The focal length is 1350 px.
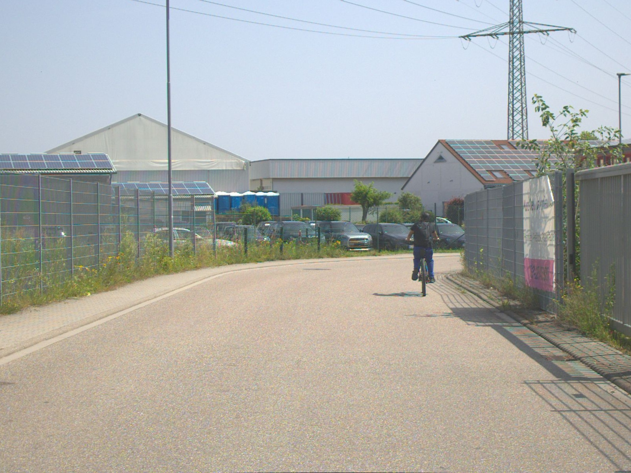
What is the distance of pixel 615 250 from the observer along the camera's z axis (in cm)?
1719

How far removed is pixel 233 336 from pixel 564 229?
5736 mm

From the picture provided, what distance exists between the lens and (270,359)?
548 inches

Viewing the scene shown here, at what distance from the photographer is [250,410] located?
33.9 feet

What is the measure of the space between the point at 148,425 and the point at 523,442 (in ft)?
8.67

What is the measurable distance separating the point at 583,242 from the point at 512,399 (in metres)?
8.01

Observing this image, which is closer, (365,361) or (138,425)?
(138,425)

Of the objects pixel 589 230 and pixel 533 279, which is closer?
pixel 589 230

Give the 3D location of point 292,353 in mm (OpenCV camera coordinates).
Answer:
(-251, 1253, 14604)

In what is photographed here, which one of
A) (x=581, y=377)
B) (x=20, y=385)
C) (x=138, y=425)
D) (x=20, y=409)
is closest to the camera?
(x=138, y=425)

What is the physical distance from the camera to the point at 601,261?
1831cm

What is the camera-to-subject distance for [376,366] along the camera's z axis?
44.2 feet

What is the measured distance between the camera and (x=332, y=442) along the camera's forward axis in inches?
354

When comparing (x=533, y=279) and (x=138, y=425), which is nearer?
(x=138, y=425)

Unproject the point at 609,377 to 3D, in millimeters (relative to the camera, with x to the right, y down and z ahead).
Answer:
(2778, 1325, 12728)

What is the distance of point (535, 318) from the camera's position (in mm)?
19357

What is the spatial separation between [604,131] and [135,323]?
26.6ft

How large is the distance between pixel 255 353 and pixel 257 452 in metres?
6.02

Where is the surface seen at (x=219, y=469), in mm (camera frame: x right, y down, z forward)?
(-564, 1367, 7995)

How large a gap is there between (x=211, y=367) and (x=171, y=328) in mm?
4583

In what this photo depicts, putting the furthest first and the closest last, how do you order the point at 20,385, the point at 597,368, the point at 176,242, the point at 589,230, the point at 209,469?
the point at 176,242 → the point at 589,230 → the point at 597,368 → the point at 20,385 → the point at 209,469

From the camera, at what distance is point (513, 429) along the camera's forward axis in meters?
9.66

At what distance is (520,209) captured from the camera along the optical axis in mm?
25617
